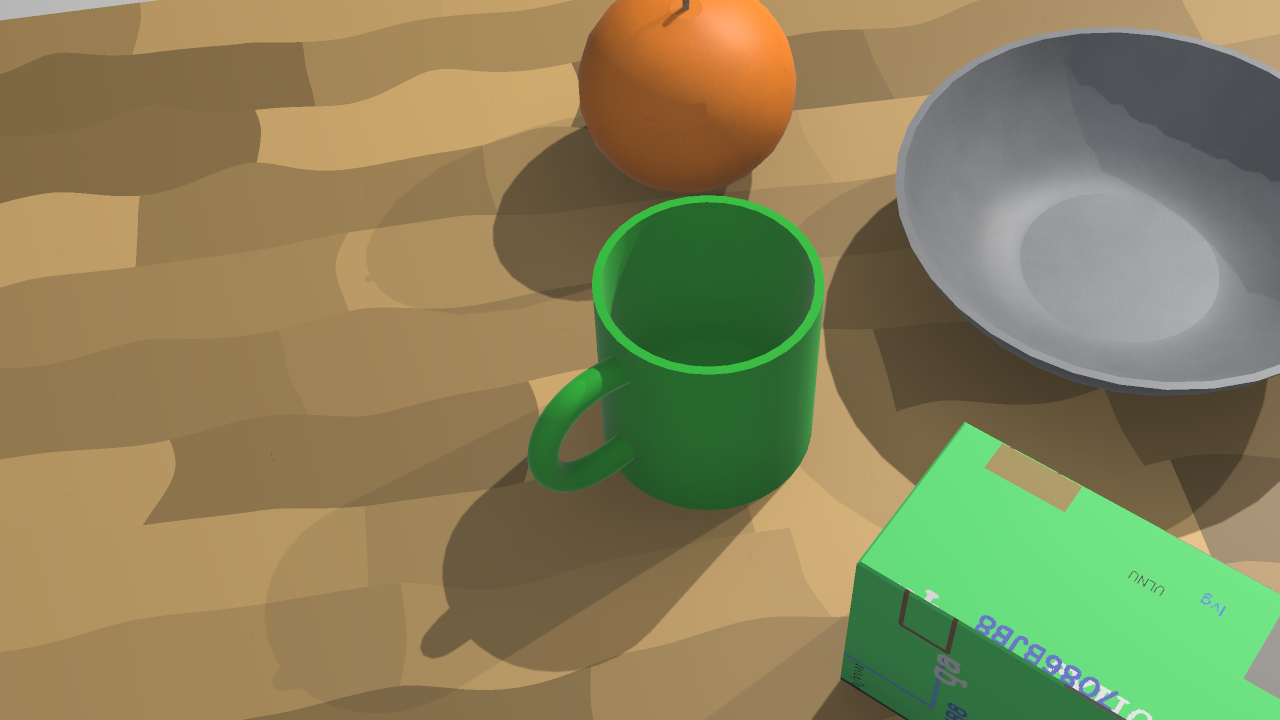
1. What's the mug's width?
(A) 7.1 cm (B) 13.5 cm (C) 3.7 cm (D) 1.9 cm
(A)
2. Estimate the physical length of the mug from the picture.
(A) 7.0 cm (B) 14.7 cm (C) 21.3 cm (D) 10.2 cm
(D)
